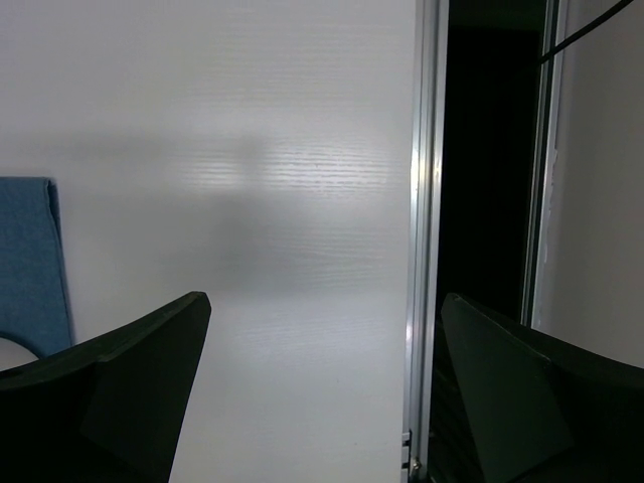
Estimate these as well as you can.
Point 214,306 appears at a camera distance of 35.5 cm.
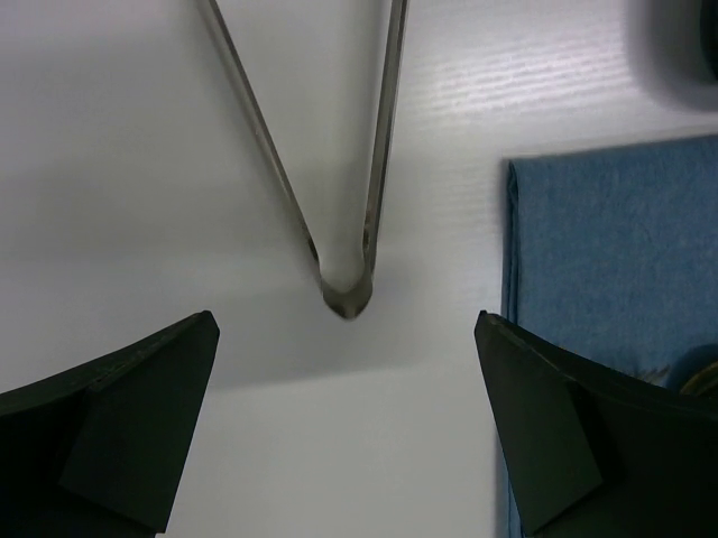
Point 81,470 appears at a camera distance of 7.9 cm.
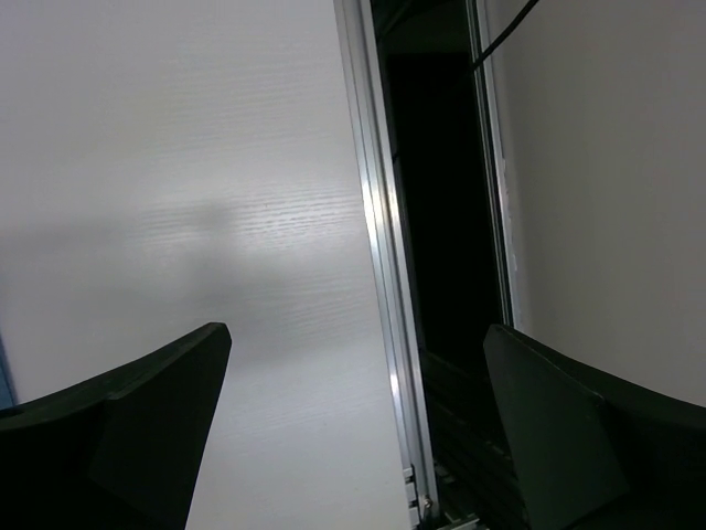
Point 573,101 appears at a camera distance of 39.6 cm.
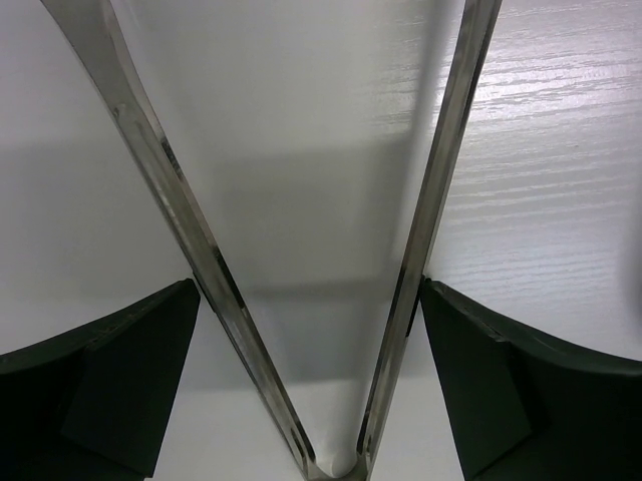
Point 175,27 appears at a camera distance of 11.6 cm.
